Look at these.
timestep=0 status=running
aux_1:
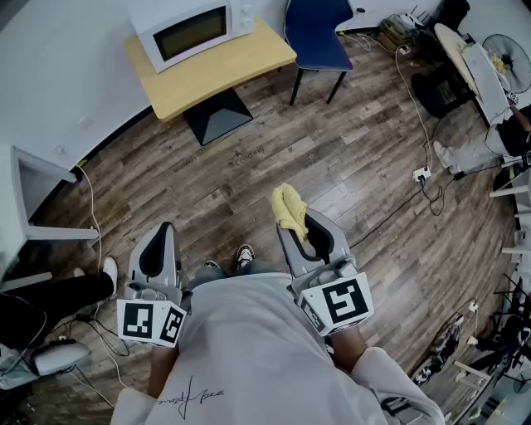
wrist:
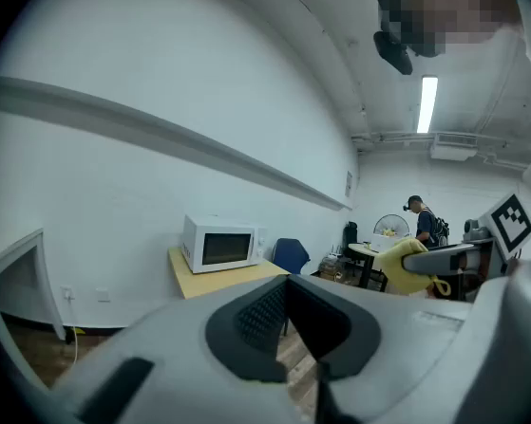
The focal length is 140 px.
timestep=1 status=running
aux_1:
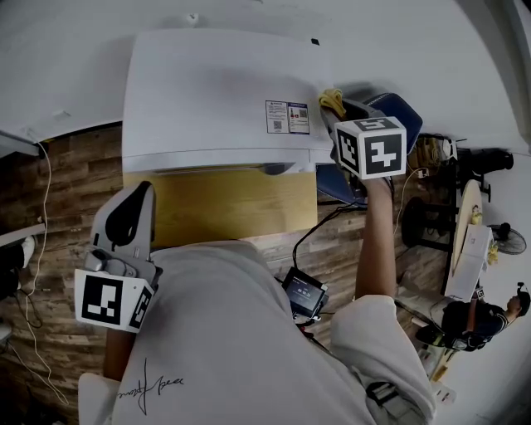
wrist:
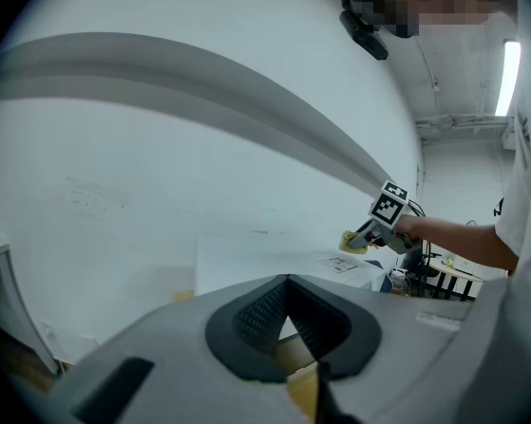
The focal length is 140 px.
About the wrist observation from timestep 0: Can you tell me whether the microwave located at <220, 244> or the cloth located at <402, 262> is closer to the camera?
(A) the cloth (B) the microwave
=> (A) the cloth
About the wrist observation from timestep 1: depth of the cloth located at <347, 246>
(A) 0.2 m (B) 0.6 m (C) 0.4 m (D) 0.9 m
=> (C) 0.4 m
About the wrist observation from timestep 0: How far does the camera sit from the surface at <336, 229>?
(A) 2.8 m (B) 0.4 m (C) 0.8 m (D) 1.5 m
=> (A) 2.8 m
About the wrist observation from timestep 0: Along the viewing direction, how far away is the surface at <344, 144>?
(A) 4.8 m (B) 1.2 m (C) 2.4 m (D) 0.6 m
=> (C) 2.4 m
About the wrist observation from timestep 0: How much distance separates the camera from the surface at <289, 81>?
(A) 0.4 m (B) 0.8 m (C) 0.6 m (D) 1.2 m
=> (D) 1.2 m
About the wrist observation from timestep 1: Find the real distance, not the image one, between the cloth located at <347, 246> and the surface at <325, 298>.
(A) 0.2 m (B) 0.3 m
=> (B) 0.3 m
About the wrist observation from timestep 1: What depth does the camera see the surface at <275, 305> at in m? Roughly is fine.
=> 0.1 m
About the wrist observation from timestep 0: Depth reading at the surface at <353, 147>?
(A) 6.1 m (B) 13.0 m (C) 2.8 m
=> (C) 2.8 m
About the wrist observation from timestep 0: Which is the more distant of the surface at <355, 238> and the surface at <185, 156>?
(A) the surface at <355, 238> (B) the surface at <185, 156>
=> (A) the surface at <355, 238>
